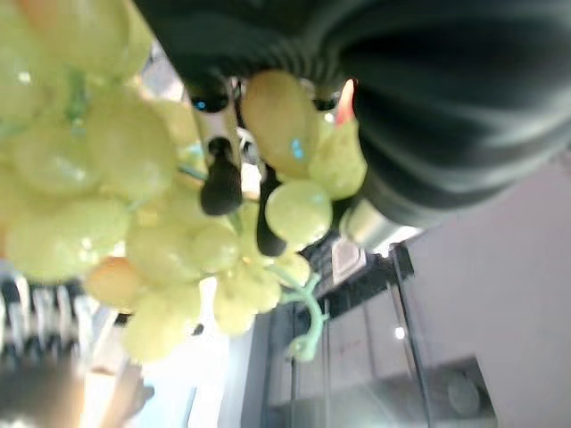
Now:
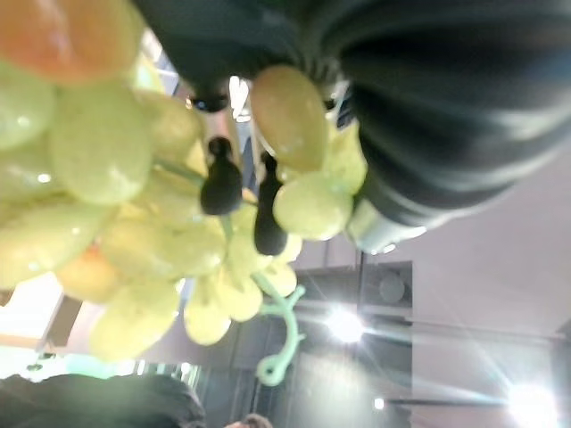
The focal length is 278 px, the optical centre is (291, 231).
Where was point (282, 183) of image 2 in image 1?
on the gripper
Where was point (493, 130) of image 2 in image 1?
on the gripper
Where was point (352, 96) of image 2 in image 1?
on the gripper
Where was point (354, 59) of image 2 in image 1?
on the gripper
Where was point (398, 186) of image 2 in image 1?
on the gripper
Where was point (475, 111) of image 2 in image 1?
on the gripper
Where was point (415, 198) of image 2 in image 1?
on the gripper
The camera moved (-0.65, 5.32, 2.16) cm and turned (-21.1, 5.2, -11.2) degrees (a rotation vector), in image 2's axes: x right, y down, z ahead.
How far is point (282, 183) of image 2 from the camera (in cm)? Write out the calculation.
Same point in image 1: it moves with the camera, so can't triangulate
Estimated depth ≈ 11.4 cm
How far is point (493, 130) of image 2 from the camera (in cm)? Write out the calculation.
Same point in image 1: it moves with the camera, so can't triangulate
Estimated depth ≈ 4.5 cm
